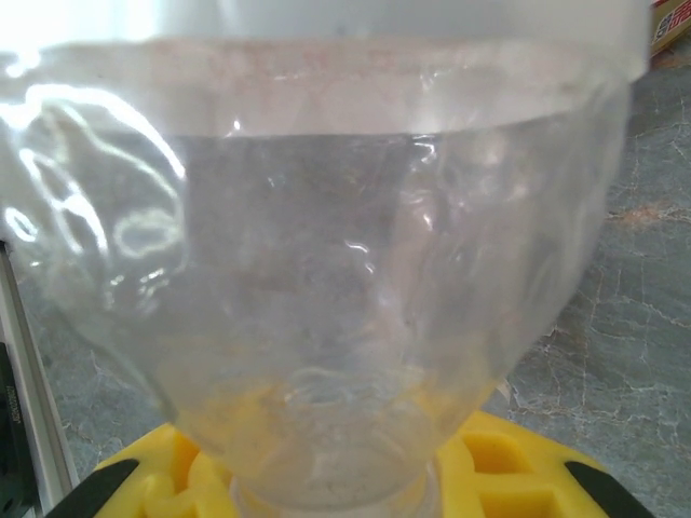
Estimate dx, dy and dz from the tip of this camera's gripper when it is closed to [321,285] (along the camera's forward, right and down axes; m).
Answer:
(0.104, -0.014, -0.021)

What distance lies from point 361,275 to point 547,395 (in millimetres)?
104

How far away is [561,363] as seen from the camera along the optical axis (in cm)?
19.9

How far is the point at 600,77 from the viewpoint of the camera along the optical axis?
0.239 metres

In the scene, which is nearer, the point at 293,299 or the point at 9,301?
the point at 293,299

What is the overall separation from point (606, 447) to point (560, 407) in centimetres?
2.2

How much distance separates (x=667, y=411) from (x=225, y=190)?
22.1 centimetres

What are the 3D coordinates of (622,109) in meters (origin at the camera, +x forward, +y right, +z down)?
(0.236, 0.154, -0.082)

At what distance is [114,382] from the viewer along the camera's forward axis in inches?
13.14

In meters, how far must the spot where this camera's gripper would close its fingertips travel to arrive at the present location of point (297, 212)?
0.131

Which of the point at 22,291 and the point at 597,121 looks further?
the point at 22,291

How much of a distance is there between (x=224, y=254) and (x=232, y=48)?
0.114m

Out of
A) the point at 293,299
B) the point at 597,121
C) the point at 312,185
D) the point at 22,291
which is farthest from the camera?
the point at 22,291

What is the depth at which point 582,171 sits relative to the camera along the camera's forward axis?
0.230 meters

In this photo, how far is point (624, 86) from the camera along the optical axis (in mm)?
238

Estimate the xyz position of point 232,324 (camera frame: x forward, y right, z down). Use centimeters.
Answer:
(18.8, -5.2, 3.1)

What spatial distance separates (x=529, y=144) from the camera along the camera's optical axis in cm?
23.3

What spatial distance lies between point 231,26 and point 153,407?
25.8 centimetres

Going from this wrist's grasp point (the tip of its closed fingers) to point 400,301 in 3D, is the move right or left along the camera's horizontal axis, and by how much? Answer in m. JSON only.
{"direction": "right", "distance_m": 0.024}

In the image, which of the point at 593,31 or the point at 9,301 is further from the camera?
the point at 9,301

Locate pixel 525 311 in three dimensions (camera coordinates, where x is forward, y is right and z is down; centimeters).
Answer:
(21.2, 8.8, 2.8)

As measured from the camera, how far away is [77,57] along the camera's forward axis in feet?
0.751

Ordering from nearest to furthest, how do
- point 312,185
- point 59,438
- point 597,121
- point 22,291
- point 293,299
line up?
point 293,299, point 312,185, point 597,121, point 59,438, point 22,291

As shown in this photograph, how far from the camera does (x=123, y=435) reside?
0.306 metres

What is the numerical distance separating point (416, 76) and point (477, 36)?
42 mm

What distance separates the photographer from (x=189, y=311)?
192 mm

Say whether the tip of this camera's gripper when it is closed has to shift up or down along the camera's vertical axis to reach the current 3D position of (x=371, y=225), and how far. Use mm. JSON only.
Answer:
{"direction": "up", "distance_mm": 50}
